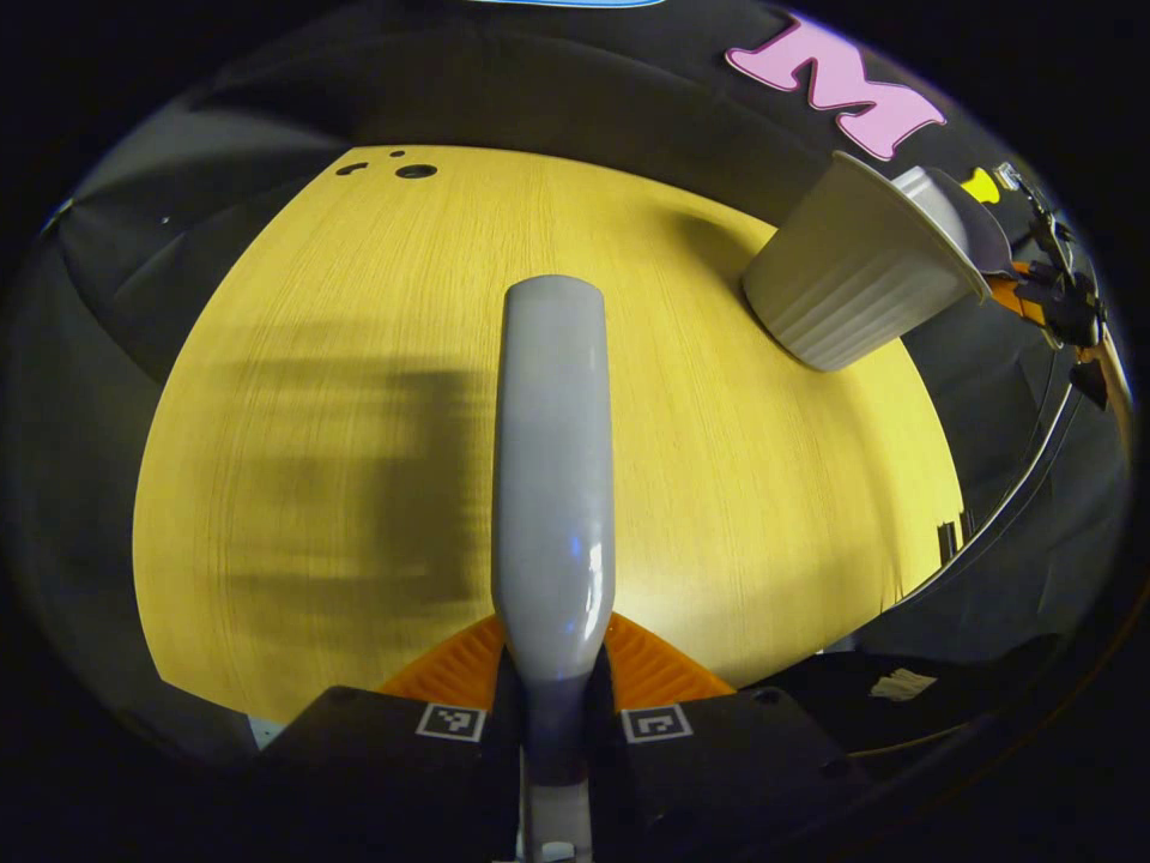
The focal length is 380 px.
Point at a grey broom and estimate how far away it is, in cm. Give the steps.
Pixel: (554, 480)
Endpoints: (492, 569), (615, 569)
Size in the image = 615 - 492 = 123 px
True size ≈ 3.3 cm
Distance from the camera = focal length * true size / size in the image = 380 * 3.3 / 123 = 10.2 cm
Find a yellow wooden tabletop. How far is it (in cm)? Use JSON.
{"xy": [749, 516], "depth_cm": 23.2}
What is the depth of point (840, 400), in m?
0.321
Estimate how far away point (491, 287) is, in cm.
24.6
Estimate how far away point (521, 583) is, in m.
0.094
